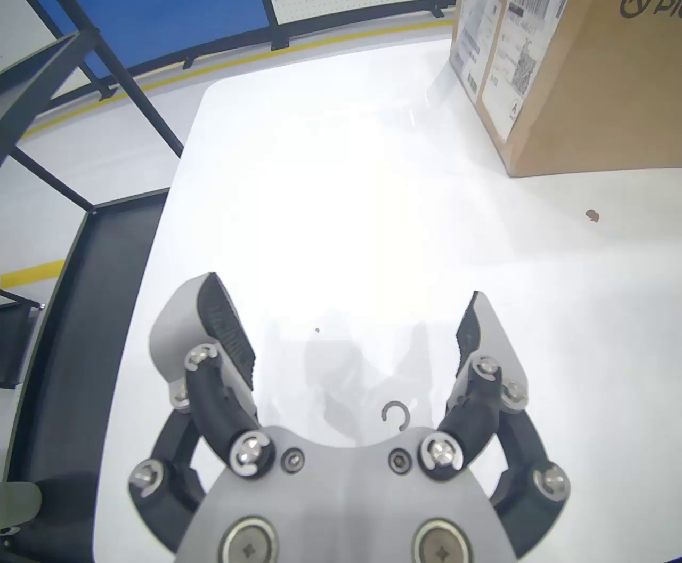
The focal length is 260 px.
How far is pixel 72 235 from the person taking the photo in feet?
3.93

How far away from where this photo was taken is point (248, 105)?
0.35 meters

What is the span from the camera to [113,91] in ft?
6.06

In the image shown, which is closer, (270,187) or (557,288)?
(557,288)

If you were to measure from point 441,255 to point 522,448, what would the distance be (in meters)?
0.16

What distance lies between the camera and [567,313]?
0.18 m

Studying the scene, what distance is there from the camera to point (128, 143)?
148.0cm

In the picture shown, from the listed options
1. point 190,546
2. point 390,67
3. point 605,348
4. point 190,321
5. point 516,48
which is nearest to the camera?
point 190,546

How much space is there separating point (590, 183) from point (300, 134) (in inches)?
12.24

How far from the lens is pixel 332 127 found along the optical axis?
30.6 cm

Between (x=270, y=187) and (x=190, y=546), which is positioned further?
(x=270, y=187)

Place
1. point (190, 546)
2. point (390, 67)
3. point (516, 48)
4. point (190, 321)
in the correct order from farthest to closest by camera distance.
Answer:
point (390, 67) → point (516, 48) → point (190, 321) → point (190, 546)

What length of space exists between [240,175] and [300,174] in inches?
2.88

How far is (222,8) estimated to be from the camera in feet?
5.13

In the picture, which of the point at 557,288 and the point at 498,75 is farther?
the point at 498,75

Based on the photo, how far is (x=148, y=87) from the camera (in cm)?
178.8

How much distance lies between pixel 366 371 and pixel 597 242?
0.713ft

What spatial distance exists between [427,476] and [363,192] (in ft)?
0.79

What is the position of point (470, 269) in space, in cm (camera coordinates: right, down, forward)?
(10.0, -1.0, 20.6)

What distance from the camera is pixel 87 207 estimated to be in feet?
2.15

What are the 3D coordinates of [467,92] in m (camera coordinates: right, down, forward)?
(0.146, -0.231, 0.298)

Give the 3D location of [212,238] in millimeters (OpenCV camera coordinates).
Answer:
(-137, -44, 255)

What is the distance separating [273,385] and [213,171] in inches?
10.21
